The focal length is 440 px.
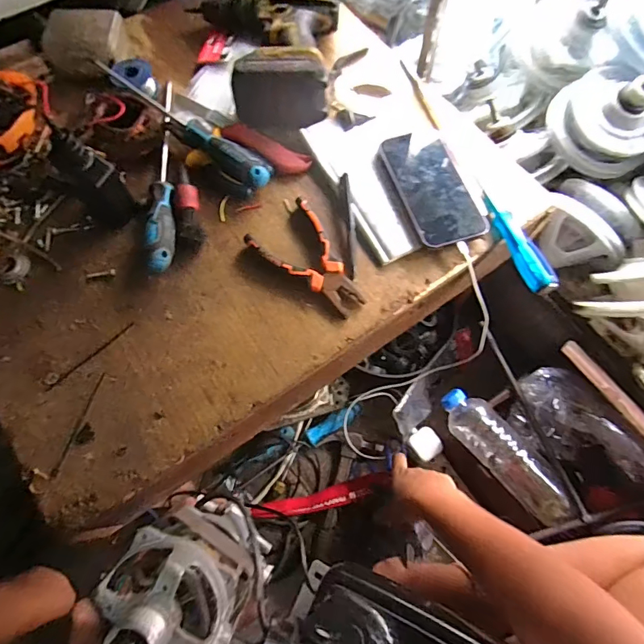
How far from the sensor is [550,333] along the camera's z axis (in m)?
0.697

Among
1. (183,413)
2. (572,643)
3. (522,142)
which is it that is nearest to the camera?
(572,643)

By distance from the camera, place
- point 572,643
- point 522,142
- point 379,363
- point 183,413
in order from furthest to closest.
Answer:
1. point 379,363
2. point 522,142
3. point 183,413
4. point 572,643

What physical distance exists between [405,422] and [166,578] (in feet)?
1.618

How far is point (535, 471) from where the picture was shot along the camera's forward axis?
1.845ft

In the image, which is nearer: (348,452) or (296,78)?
(296,78)

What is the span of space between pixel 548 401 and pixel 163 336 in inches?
20.05

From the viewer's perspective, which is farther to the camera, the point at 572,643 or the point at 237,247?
the point at 237,247

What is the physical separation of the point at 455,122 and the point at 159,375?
502 mm

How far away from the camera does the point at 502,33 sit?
2.255 ft

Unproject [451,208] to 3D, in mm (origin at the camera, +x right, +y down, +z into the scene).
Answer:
(151, -133, 514)

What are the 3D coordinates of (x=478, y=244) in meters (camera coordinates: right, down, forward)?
(0.183, -0.091, 0.516)

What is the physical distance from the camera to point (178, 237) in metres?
0.505

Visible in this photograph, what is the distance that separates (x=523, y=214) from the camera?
52.4 cm

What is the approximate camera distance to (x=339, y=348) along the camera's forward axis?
0.471 metres

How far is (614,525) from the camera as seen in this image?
1.796 ft

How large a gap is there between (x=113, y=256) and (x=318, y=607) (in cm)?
42.2

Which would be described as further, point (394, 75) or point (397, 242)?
point (394, 75)

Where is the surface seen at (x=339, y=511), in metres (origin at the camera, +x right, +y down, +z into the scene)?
(0.027, 0.296, 0.691)

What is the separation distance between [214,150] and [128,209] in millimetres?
125

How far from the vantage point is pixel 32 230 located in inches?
20.37

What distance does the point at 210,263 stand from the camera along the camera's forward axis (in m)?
0.508

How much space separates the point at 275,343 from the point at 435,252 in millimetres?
212
